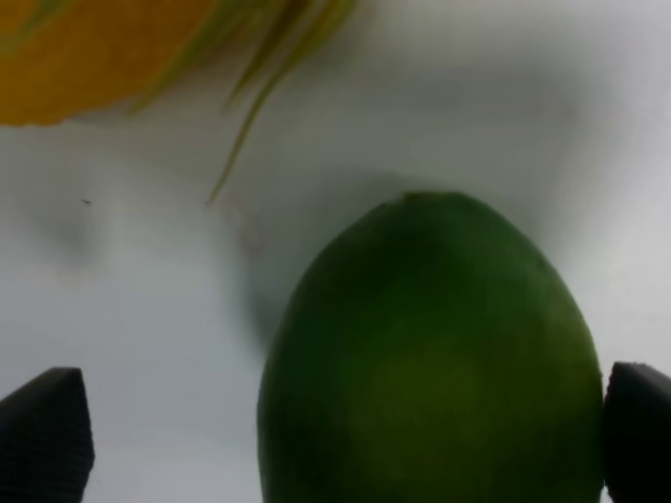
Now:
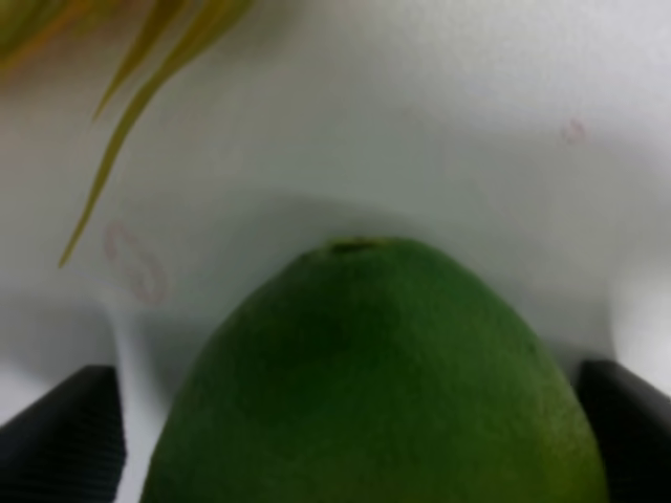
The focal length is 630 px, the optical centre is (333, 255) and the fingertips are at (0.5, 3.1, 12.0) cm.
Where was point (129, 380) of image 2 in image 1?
[235, 325]
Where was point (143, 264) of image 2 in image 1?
[248, 224]
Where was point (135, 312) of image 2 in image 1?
[240, 264]
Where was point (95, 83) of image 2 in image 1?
[224, 86]
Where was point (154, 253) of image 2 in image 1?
[257, 214]
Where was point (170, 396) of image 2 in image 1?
[268, 338]
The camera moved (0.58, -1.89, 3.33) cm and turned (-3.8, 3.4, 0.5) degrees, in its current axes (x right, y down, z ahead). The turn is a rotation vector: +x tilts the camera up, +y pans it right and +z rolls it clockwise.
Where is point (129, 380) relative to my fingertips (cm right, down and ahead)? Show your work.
Match in image 1: (235, 325)
Lens distortion: small
Corrected for the turn = (235, 325) rotated by (3.8, -3.4, -0.5) degrees = (197, 284)
Shift in y = 284 - 380 = -96 px
Pixels from centre = 284 - 255 = 29 px
Depth = (focal length * move down - pixels from centre * move ahead) / shift = (630 * (-1.89) - 29 * 3.33) / (-96) = (-1190.7 - 96.57) / (-96) = -1287.27 / (-96) = 13.4 cm
Right of the camera = (x - centre x) * depth / focal length = (129 - 333) * 13.4 / 630 = -4.3 cm
Down from the camera = (y - centre y) * depth / focal length = (380 - 255) * 13.4 / 630 = 2.7 cm
From the fingertips = (right, down, depth) - fingertips = (-4.3, 2.7, 13.4) - (0.5, 3.1, 12.0) = (-4.8, -0.4, 1.4) cm
Between the fingers? maybe
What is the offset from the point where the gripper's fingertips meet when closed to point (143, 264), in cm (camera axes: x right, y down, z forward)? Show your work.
Match in image 1: (248, 224)
Lens distortion: small
Corrected for the turn = (248, 224) rotated by (3.8, -3.4, -0.5) degrees = (209, 182)
Shift in y = 182 - 264 = -82 px
Pixels from centre = 182 - 255 = -73 px
Depth = (focal length * move down - pixels from centre * move ahead) / shift = (630 * (-1.89) - (-73) * 3.33) / (-82) = (-1190.7 - (-243.09)) / (-82) = -947.61 / (-82) = 11.6 cm
Right of the camera = (x - centre x) * depth / focal length = (143 - 333) * 11.6 / 630 = -3.5 cm
Down from the camera = (y - centre y) * depth / focal length = (264 - 255) * 11.6 / 630 = 0.2 cm
From the fingertips = (right, down, depth) - fingertips = (-3.5, 0.2, 11.6) - (0.5, 3.1, 12.0) = (-4.0, -2.9, -0.4) cm
Between the fingers? no
